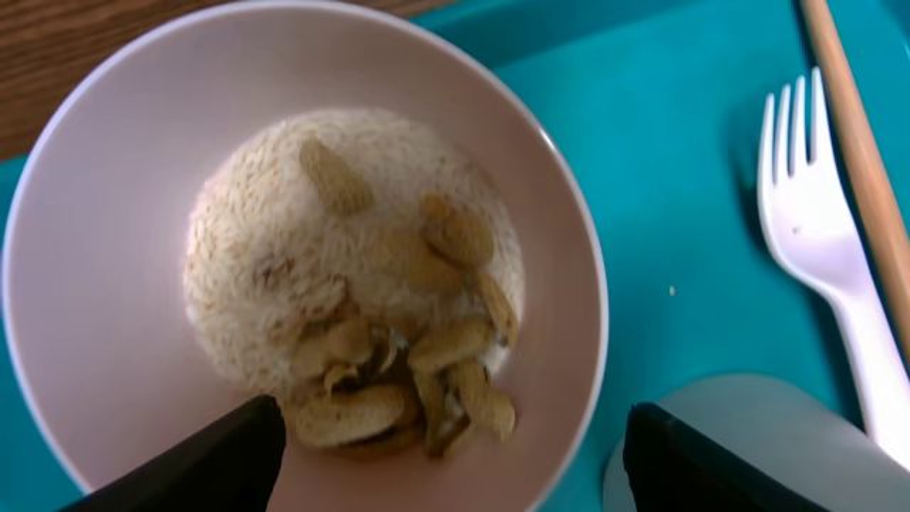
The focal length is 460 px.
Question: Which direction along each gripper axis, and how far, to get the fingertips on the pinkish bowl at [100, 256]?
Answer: left 0.077 metres, up 0.029 metres, forward 0.019 metres

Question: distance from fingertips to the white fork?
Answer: 0.111 metres

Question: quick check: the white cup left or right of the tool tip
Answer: right

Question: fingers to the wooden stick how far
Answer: 0.124 metres

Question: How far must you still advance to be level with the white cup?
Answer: 0.016 metres

